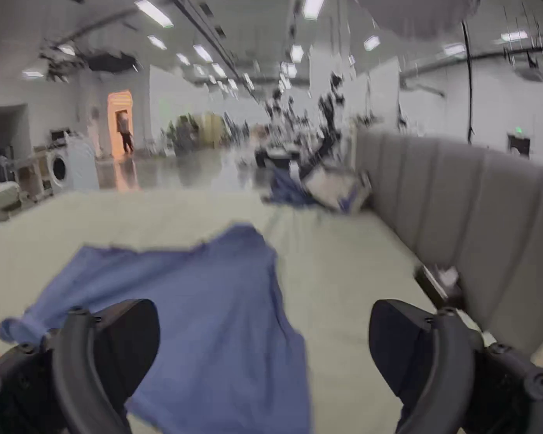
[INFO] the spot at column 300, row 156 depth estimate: 4.86 m
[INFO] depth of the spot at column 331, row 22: 4.49 m
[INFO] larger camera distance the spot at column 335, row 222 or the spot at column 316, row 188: the spot at column 316, row 188
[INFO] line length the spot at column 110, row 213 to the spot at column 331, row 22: 7.02 m
